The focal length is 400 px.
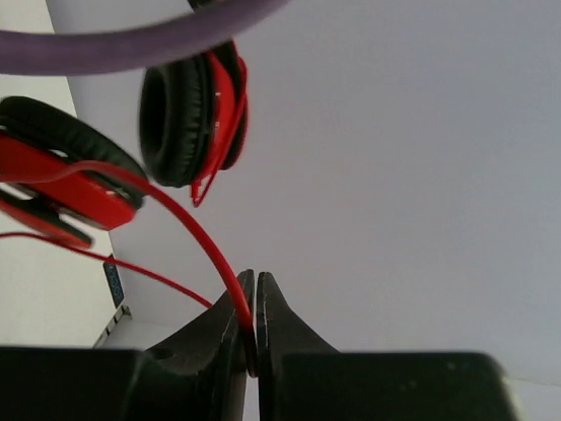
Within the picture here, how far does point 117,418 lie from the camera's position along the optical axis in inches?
1.15

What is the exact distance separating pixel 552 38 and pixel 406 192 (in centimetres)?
23.3

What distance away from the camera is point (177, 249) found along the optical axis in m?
0.684

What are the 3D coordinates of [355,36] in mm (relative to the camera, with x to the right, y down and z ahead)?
(87, -202, 470)

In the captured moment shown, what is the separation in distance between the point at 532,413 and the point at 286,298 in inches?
18.42

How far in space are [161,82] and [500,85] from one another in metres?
0.411

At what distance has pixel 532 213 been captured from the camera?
54.7 centimetres

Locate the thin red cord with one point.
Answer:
(195,234)

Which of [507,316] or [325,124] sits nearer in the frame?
[325,124]

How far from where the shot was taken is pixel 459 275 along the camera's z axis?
62.1 centimetres

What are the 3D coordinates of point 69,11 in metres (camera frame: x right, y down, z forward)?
(-0.269, -0.254, 0.508)

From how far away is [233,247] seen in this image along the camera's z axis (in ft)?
2.176

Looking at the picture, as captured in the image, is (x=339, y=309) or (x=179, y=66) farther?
(x=339, y=309)

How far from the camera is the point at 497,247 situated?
22.97 inches

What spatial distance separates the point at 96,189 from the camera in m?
0.196

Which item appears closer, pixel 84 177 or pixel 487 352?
pixel 84 177

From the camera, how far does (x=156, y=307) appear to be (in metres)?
0.776

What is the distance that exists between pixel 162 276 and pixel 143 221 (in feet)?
0.397
